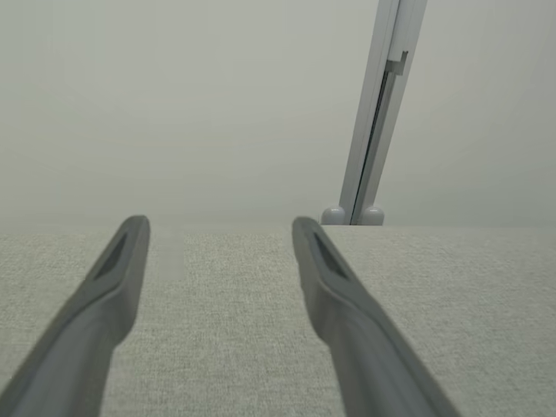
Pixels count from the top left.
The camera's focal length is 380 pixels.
What distance separates the surface at (344, 48) from the camera? Measure in m. Roughly is fine.
0.58
Which is closer to the camera if you compare the surface at (258, 75) and the surface at (271, 333)?
surface at (271, 333)
Where along the depth axis is the surface at (361, 378), counting from the camera? Measure in m. Roughly is fine.
0.07
If I drew a straight line from the surface at (422, 62) to the surface at (308, 184), how long would it be? Measure in m. Roughly is fine.
0.26
